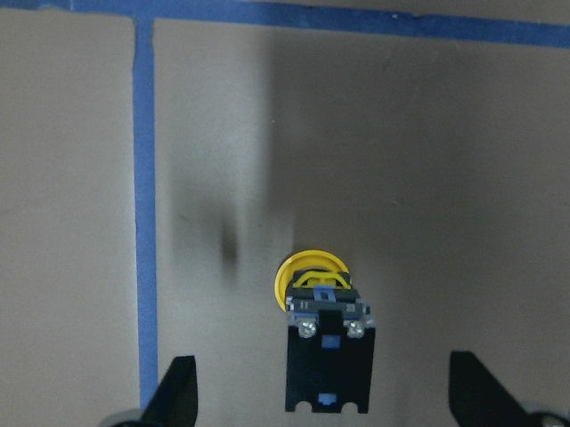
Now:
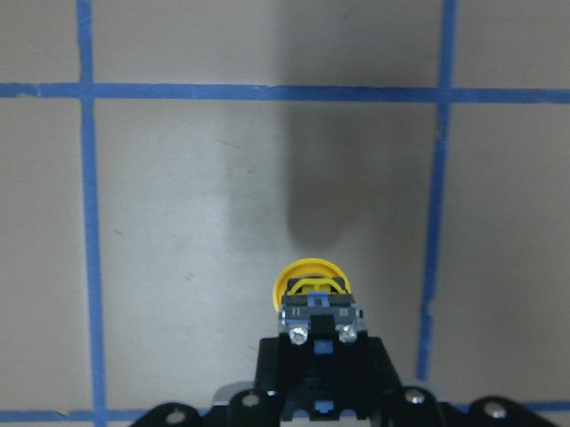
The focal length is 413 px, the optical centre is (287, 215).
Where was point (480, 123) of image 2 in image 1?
out of view
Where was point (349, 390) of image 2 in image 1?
moved
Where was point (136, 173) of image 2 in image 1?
[209, 131]
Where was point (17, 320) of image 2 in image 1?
[39, 324]
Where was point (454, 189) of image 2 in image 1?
out of view
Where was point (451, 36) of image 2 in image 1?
out of view
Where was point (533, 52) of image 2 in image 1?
out of view
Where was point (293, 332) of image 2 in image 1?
moved
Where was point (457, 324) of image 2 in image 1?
out of view
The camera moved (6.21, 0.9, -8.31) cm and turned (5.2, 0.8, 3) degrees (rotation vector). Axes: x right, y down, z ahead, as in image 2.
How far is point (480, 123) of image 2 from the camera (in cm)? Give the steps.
Match in image 1: out of view, so can't triangulate
Depth ≈ 29.1 cm
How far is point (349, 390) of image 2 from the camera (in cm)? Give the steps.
Match in image 1: it moved, so can't triangulate
Depth ≈ 13.5 cm
